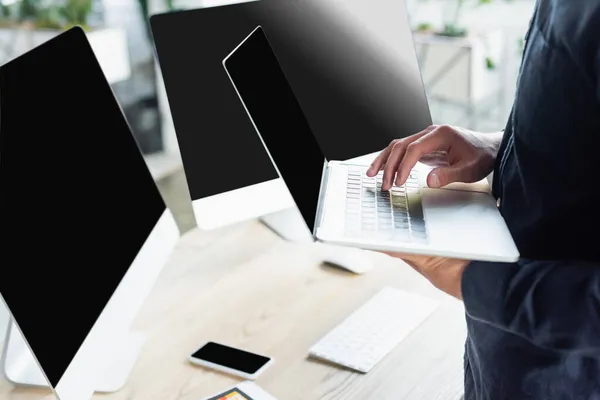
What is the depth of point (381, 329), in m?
1.199
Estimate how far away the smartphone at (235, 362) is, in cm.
111.9
